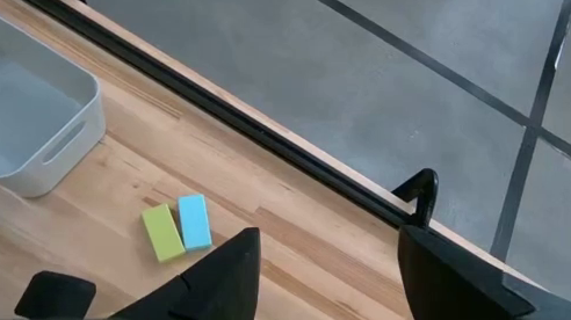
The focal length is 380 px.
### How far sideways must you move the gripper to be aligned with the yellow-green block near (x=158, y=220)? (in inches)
Looks like 6.6 in left.

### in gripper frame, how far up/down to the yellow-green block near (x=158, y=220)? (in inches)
It's 5.3 in down.

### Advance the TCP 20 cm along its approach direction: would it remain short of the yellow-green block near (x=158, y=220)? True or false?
True.

